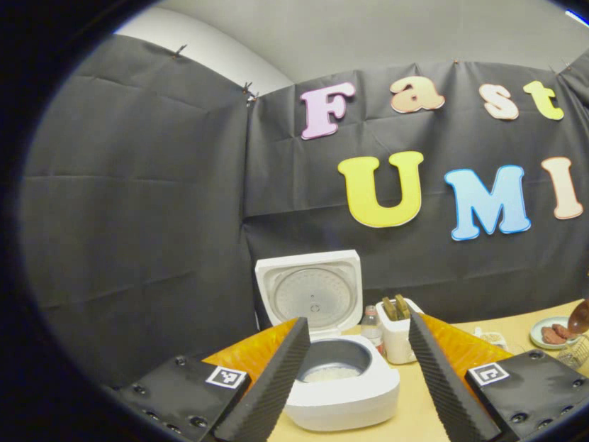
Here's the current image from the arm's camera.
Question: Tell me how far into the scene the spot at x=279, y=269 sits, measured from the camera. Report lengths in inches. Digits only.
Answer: 20.7

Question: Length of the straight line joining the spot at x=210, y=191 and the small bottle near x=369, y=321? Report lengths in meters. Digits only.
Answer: 0.909

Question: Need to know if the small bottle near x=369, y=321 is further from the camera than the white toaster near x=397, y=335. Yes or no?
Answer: yes

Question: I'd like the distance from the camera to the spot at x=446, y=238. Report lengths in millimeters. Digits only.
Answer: 739

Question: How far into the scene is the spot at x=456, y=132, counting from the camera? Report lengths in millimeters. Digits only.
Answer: 704

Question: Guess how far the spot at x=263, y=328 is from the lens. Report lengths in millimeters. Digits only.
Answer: 1125

